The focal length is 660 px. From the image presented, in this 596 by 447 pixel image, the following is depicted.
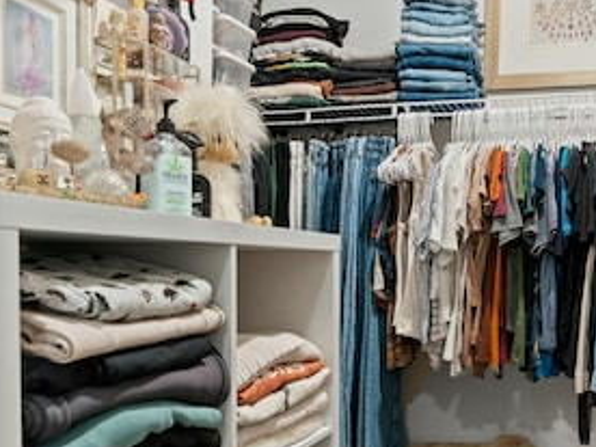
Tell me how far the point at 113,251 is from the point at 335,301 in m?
0.46

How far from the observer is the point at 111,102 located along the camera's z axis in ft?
4.05

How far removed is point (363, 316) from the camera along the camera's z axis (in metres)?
2.11

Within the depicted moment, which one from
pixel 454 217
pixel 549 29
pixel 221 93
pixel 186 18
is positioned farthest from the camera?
pixel 549 29

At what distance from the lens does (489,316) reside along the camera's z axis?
1.90m

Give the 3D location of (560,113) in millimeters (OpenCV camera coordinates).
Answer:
(836, -349, 2016)

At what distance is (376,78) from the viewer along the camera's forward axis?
89.4 inches

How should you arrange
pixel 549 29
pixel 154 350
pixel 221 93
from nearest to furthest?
1. pixel 154 350
2. pixel 221 93
3. pixel 549 29

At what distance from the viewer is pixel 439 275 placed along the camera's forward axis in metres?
1.95

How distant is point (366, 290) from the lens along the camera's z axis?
212 centimetres

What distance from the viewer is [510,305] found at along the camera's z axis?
1.88 metres

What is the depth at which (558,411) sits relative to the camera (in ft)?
7.13

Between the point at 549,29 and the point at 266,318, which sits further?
the point at 549,29

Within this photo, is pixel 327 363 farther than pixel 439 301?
No

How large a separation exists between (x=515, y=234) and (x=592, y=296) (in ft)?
0.92

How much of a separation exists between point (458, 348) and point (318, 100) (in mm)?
977

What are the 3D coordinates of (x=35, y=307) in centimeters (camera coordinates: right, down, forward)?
(-26, 9, 73)

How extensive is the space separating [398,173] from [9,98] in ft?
3.85

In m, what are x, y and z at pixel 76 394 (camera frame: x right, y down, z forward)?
(-0.22, 0.18, 0.72)

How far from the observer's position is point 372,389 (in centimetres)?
208

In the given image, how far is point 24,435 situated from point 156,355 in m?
0.18

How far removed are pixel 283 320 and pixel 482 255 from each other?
796mm

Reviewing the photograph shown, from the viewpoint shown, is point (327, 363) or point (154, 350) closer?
point (154, 350)
